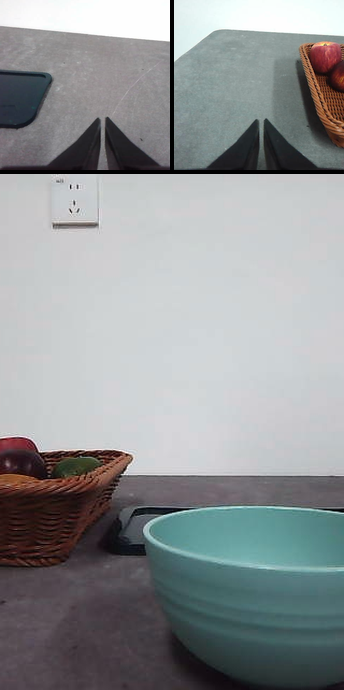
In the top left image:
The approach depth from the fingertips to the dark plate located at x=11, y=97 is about 16.9 cm.
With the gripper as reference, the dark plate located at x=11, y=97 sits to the left.
